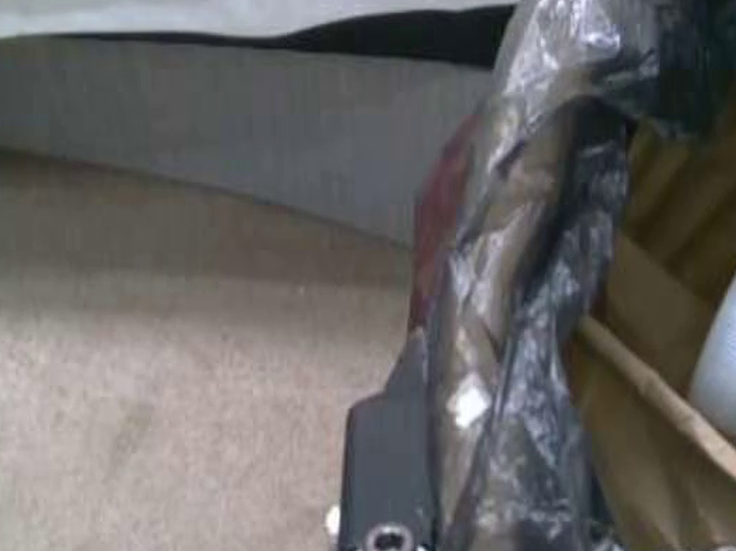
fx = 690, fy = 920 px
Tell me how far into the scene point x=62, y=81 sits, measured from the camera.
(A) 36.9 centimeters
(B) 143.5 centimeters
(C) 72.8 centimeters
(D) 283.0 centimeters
C
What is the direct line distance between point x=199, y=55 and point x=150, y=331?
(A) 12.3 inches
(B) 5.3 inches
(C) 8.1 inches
C
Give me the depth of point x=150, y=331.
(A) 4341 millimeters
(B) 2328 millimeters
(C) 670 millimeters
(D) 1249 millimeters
C
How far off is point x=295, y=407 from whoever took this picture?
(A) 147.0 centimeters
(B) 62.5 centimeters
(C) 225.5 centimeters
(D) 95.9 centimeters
B
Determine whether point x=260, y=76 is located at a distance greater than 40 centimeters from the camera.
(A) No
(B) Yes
B
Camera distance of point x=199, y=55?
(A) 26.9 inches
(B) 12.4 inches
A
